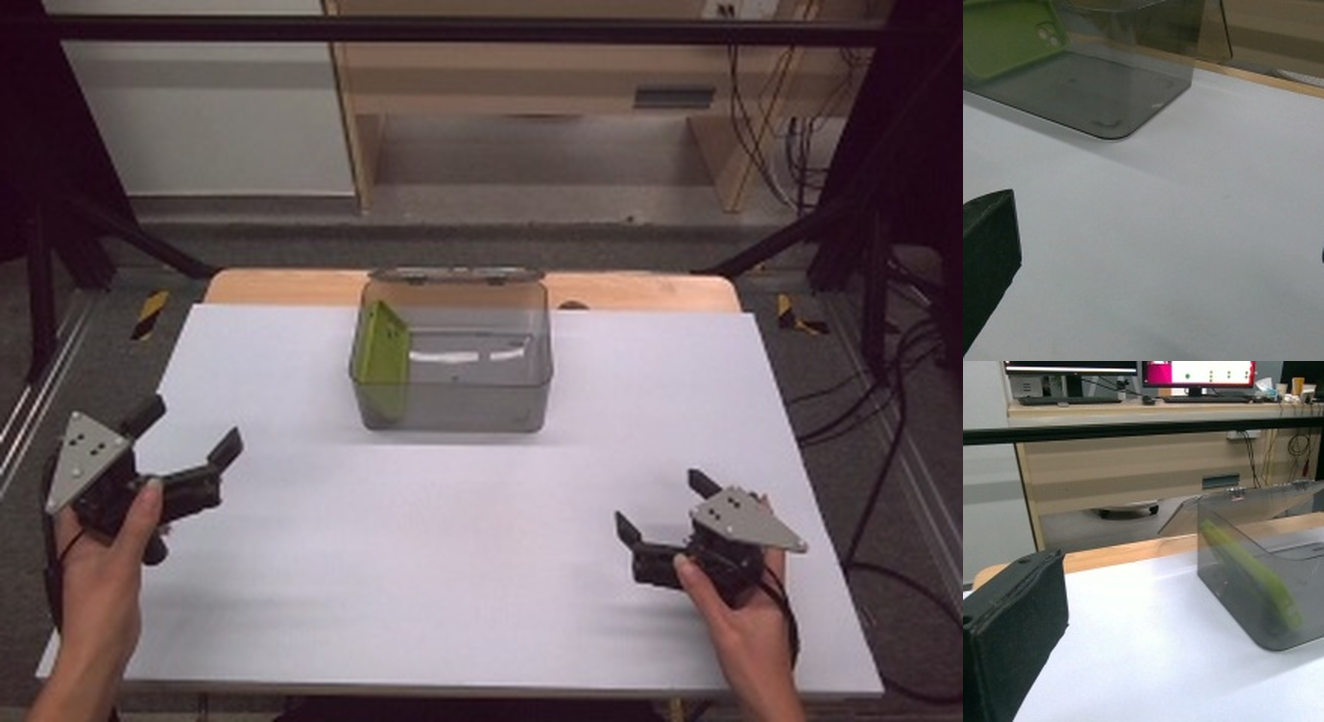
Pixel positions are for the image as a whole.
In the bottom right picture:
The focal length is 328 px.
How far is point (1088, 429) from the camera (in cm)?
102.0
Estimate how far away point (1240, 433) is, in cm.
155.3
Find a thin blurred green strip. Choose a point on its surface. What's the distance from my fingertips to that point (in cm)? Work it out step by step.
Where the fingertips would meet: pixel (1209, 562), depth ≈ 11.4 cm
Thin blurred green strip: pixel (1264, 578), depth ≈ 27.4 cm
Ahead = object depth − fingertip depth = 27.4 − 11.4 = 16.0 cm
Right of the fingertips ≈ 6.0 cm
Down from the fingertips ≈ 2.4 cm
Distance = √(ahead² + right² + down²) = √(16.0² + 6.0² + 2.4²) = 17.3 cm
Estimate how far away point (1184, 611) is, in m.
0.351
